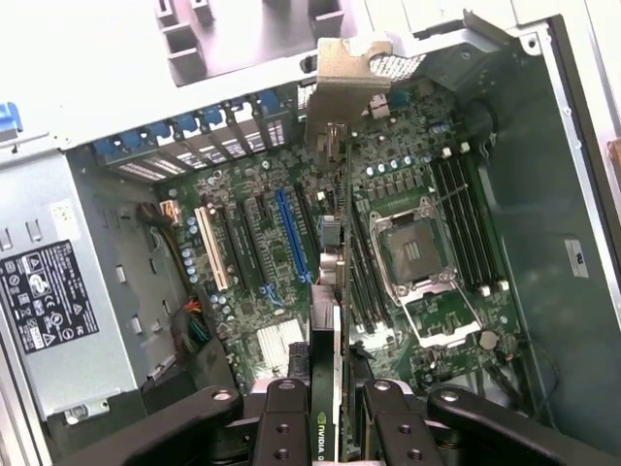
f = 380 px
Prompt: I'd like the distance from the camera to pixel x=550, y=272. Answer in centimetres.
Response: 32.9

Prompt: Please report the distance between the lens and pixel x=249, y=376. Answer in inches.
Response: 15.7

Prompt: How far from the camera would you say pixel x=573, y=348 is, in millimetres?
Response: 325

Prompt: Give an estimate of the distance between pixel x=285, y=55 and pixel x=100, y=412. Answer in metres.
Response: 0.368

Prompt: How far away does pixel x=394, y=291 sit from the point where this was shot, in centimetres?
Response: 39.8

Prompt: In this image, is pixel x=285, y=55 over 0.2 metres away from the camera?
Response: yes

